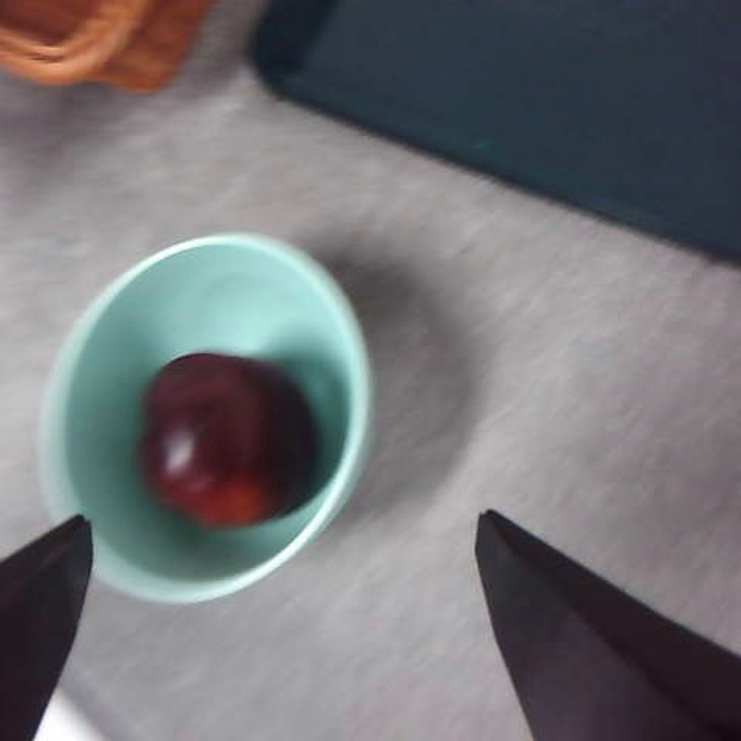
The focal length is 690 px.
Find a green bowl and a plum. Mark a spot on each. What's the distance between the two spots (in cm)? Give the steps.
Green bowl: at (238, 294), depth ≈ 26.7 cm
Plum: at (229, 443), depth ≈ 22.3 cm
Offset across the image ≈ 5.3 cm
Depth offset = 26.7 − 22.3 = 4.4 cm
Straight-line distance = √(offset across the image² + depth offset²) = √(5.3² + 4.4²) = 6.9 cm
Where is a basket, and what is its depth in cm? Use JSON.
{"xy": [128, 45], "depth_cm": 30.2}
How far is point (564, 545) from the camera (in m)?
0.226
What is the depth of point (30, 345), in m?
0.340
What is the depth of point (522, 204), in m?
0.257
